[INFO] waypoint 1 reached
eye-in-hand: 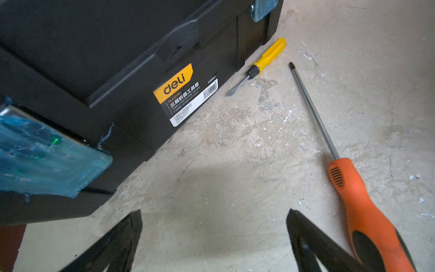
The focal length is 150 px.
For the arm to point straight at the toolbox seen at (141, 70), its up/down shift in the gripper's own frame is 76 millimetres up.
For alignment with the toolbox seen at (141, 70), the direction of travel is left.
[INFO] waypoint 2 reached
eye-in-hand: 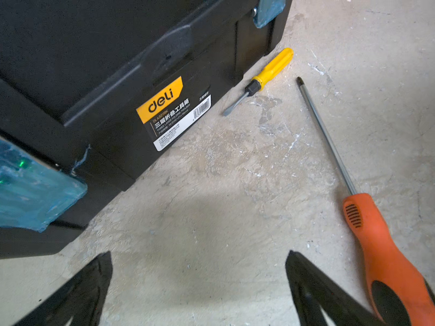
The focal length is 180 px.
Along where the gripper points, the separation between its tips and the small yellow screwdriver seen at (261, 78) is 182 millimetres.
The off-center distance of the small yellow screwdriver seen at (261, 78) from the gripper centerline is 76 millimetres right.
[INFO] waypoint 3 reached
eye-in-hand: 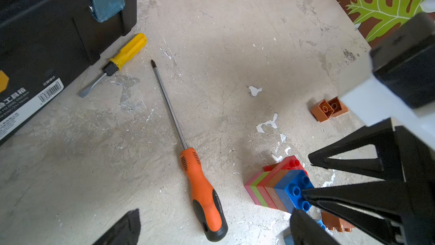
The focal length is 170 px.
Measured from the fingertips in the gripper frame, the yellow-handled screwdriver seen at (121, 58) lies 138 millimetres left, 52 millimetres up and 199 millimetres forward.
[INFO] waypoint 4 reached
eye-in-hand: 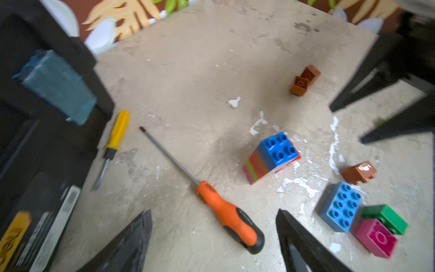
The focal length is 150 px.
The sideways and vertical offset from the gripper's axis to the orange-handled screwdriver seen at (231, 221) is 19 millimetres right and 94 millimetres down.
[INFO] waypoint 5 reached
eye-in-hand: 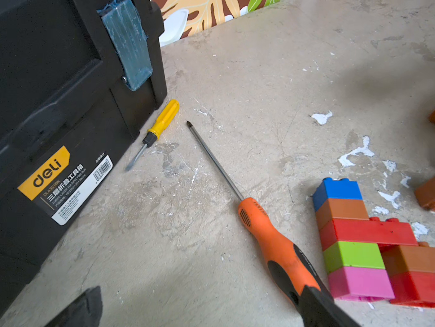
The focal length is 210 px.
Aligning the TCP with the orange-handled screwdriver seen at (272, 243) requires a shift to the right.
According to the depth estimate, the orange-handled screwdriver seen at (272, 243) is 184 millimetres from the camera.
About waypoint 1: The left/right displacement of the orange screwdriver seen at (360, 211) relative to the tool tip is 126 millimetres right.
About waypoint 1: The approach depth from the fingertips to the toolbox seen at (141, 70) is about 63 millimetres.
